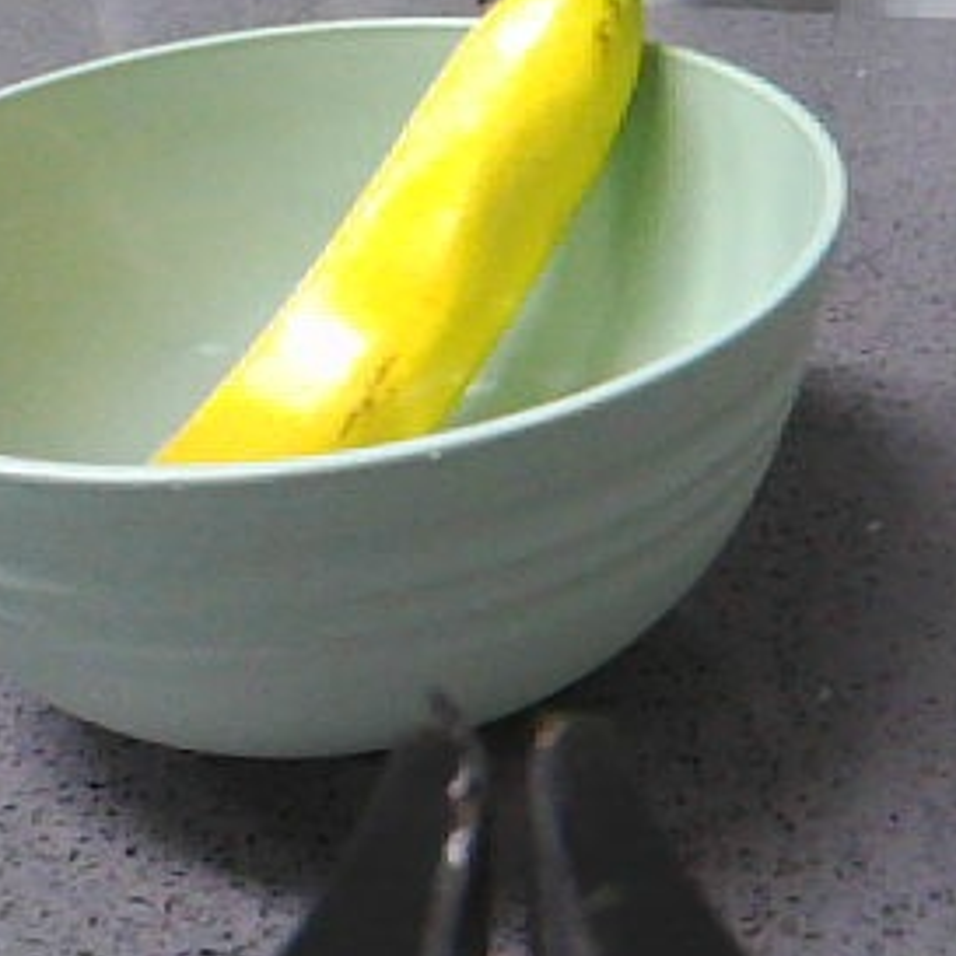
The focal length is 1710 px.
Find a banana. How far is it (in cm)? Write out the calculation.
Position in the image: (404, 306)
Opposite edges: (369, 183), (524, 297)
Span in pixels = √((524 - 369)² + (297 - 183)²) = 192 px
Real span ≈ 4.0 cm
Distance = focal length · real span / span in pixels = 1710 · 4.0 / 192 = 35.6 cm
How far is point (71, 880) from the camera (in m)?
0.297
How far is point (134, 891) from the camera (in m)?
0.294
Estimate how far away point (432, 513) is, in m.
0.239
